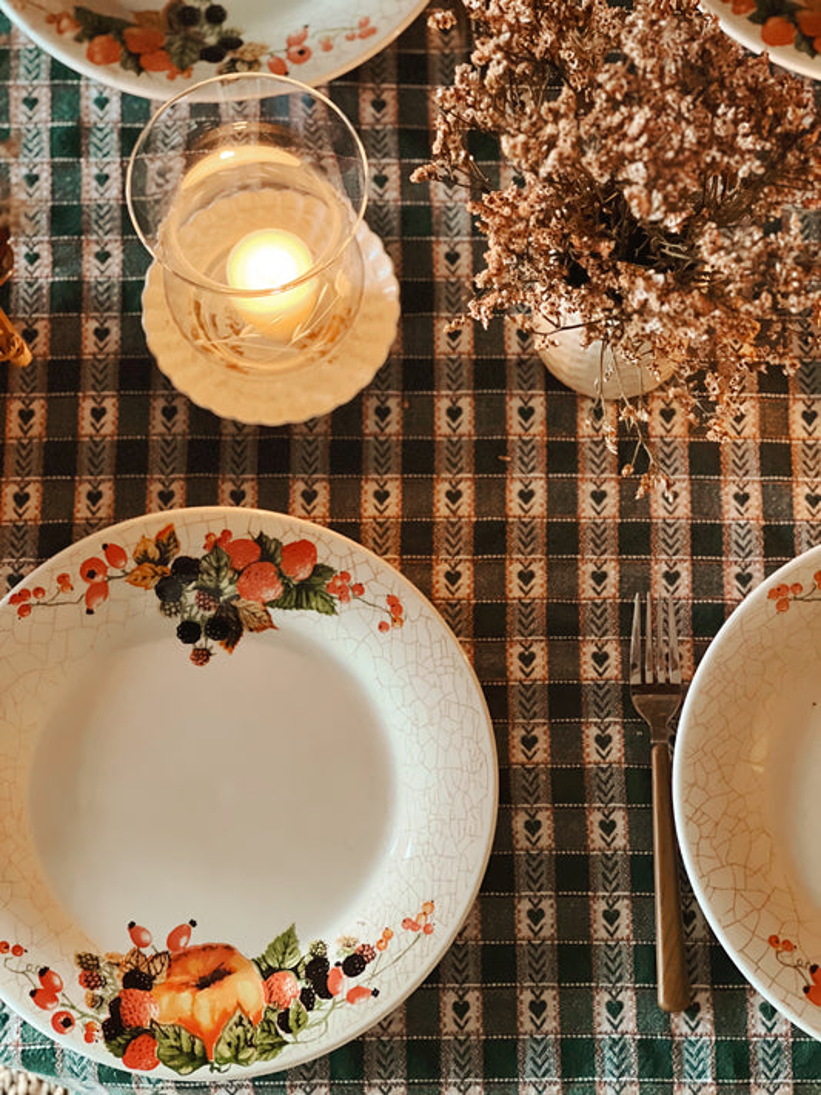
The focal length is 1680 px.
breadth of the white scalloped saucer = 109 mm
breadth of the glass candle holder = 104 mm
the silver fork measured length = 194 mm
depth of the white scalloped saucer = 797 mm
